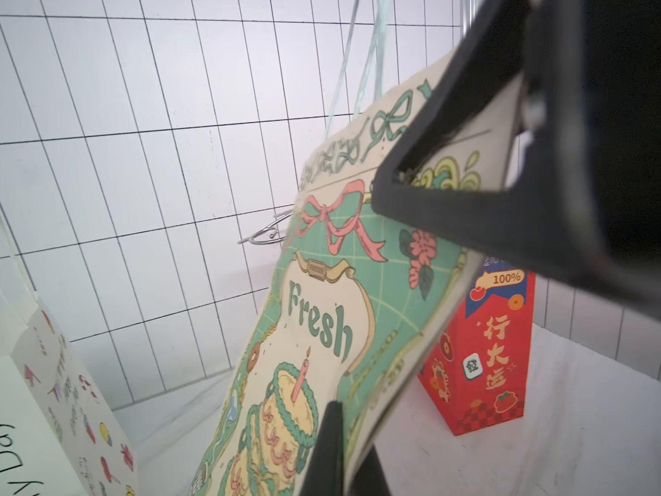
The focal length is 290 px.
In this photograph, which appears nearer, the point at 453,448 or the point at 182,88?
the point at 453,448

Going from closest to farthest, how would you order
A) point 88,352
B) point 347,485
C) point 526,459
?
point 347,485 → point 526,459 → point 88,352

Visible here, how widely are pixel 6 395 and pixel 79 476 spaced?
0.293 feet

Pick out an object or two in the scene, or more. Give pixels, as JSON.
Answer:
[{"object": "bag", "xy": [322, 325]}]

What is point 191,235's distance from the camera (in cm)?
56.7

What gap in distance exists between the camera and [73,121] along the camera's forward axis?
1.464ft

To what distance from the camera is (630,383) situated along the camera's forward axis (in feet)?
1.232

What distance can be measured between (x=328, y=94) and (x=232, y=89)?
0.198 m

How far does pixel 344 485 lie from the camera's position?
6.2cm

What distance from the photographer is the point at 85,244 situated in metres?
0.495

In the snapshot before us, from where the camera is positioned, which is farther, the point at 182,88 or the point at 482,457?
the point at 182,88

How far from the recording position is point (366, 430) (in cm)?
6.7

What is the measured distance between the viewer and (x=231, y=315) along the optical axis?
25.55 inches

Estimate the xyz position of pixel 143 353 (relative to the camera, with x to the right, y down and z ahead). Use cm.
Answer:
(-35.8, 19.0, 55.9)

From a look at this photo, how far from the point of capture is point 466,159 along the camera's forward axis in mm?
75

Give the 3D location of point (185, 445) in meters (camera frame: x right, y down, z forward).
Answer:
(-0.189, 0.242, 0.380)

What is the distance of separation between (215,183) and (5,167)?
11.17 inches

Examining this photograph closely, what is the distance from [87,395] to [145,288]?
26.0 centimetres
